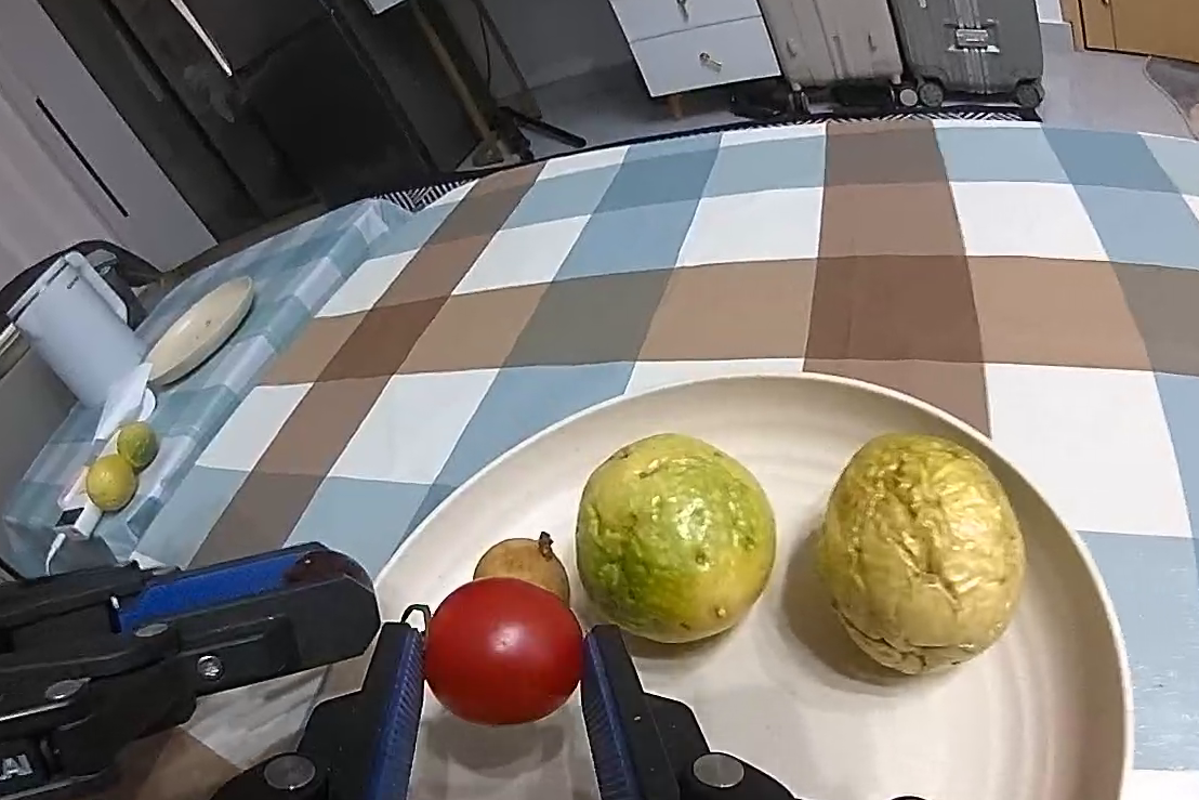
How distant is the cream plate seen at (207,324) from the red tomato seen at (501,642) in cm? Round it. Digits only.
85
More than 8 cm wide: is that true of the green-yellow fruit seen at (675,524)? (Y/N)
N
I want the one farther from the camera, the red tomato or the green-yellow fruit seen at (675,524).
green-yellow fruit
